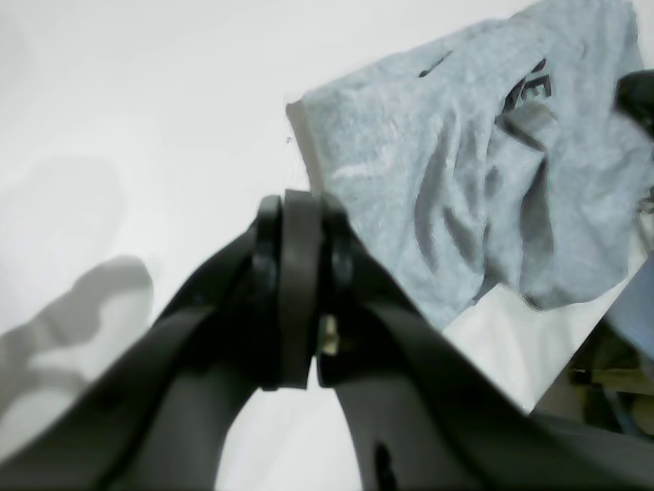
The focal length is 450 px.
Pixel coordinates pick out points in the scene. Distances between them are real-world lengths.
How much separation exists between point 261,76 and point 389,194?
0.110m

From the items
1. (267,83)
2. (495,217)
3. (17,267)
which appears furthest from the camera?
(495,217)

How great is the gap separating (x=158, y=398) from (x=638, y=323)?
123.1cm

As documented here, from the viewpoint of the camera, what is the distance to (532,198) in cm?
41.1

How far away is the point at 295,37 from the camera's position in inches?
11.26

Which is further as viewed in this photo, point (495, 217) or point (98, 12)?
point (495, 217)

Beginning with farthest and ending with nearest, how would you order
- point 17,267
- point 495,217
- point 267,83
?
point 495,217 > point 267,83 > point 17,267

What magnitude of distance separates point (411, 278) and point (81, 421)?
0.278 meters

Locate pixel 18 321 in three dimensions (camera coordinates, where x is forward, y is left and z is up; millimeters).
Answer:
(186, 134, -33)

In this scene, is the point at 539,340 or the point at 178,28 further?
the point at 539,340

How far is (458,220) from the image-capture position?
33.3 centimetres

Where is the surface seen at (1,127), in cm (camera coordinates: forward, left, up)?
(19.0, 14.4, 5.2)

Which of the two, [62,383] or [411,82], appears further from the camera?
[411,82]

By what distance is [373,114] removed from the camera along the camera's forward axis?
11.76 inches

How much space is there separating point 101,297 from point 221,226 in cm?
7.1

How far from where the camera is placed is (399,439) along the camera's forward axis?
0.072 m

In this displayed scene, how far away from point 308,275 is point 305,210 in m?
0.016

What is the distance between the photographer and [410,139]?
0.317 m

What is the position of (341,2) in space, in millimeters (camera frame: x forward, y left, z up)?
(309, -9, 161)

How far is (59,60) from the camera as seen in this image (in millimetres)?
206

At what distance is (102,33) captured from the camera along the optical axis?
8.61 inches

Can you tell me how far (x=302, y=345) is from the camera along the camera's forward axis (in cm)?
9.8

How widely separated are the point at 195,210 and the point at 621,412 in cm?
174.6
